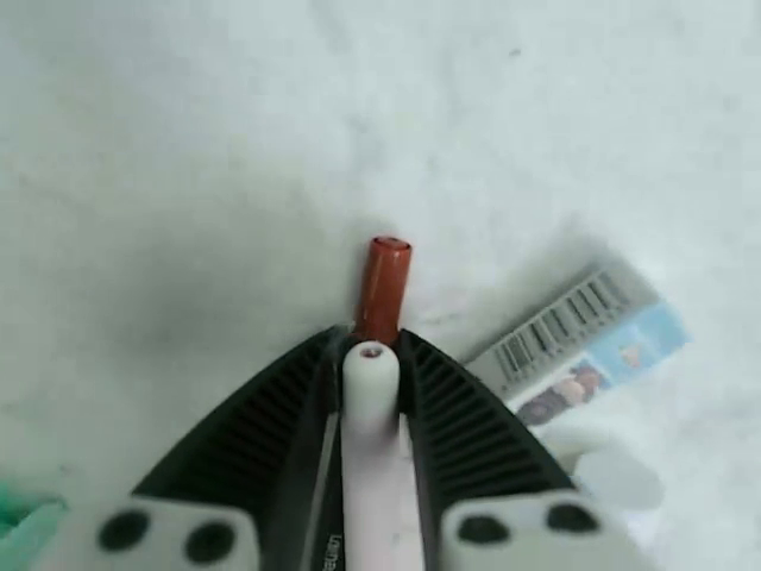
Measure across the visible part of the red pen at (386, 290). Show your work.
True span ≈ 1.0 cm
Edges: (361, 286), (403, 293)
Span in pixels = √((403 - 361)² + (293 - 286)²) = 43 px
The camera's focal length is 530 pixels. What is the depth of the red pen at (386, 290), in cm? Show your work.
Distance from the camera = focal length · true span / span in pixels = 530 · 1.0 / 43 = 12.3 cm
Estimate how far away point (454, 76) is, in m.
0.118
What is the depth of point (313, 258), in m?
0.133
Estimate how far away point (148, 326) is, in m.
0.142
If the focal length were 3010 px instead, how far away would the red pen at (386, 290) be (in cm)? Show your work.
Distance from the camera = focal length · true span / span in pixels = 3010 · 1.0 / 43 = 70.0 cm
